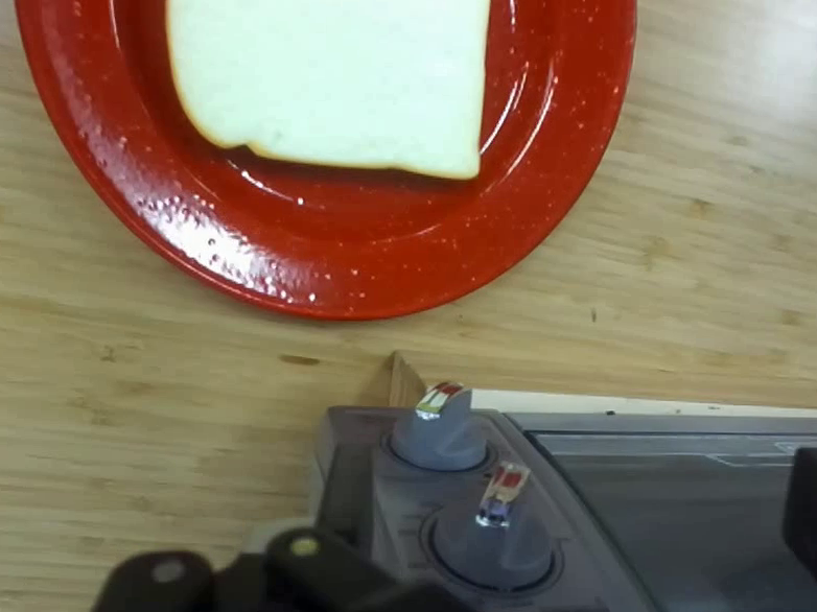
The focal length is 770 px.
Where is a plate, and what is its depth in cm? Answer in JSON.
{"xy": [324, 241], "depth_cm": 34.9}
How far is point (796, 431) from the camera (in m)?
0.35
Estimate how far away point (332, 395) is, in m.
0.38
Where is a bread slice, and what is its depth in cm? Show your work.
Location: (324, 81)
Endpoints: (177, 89), (484, 89)
Size in pixels = 484 - 177 = 307 px
Physical size ~ 12.9 cm
Depth = focal length * physical size / size in pixels = 770 * 12.9 / 307 = 32.4 cm
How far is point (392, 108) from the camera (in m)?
0.33
